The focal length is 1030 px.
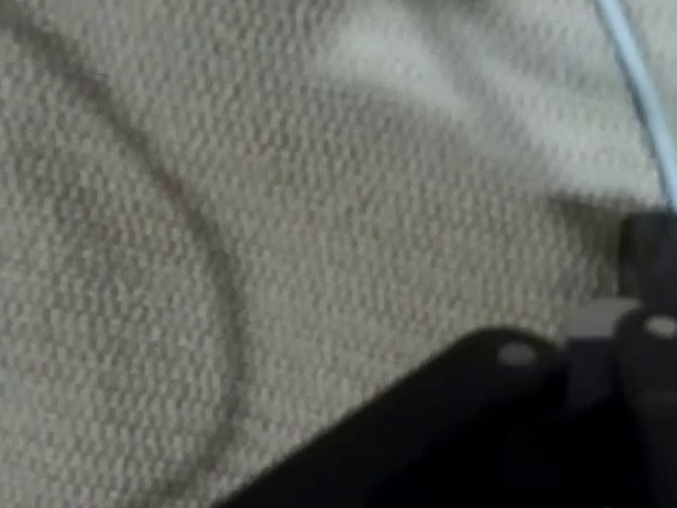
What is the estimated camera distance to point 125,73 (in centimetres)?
18.3

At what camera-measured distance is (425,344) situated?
0.181 meters

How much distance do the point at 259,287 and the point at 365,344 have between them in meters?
0.021

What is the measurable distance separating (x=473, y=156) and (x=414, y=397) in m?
0.068

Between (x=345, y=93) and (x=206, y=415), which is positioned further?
(x=206, y=415)

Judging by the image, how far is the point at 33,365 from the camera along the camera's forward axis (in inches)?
7.81

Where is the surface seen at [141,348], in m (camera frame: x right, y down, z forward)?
(-0.034, 0.016, 0.194)

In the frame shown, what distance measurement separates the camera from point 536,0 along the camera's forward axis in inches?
6.36

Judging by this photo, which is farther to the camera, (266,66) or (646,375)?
(266,66)

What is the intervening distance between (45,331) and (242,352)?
0.035 meters

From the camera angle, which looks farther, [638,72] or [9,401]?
[9,401]

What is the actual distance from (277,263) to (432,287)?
0.028 m

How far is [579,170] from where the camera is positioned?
0.167 m

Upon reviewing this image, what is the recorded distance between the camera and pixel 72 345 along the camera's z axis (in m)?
0.196

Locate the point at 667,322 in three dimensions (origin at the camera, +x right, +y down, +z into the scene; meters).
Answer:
(0.040, 0.009, 0.123)

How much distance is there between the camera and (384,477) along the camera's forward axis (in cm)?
10.0

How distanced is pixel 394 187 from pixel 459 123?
1.6 cm

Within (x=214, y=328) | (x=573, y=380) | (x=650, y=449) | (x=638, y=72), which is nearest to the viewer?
(x=650, y=449)

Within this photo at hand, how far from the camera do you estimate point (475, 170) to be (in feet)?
0.563

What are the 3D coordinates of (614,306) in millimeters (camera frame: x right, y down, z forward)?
(37, 7, 137)

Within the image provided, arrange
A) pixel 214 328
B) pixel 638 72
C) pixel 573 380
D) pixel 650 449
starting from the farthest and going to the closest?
1. pixel 214 328
2. pixel 638 72
3. pixel 573 380
4. pixel 650 449

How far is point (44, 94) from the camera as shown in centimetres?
18.7
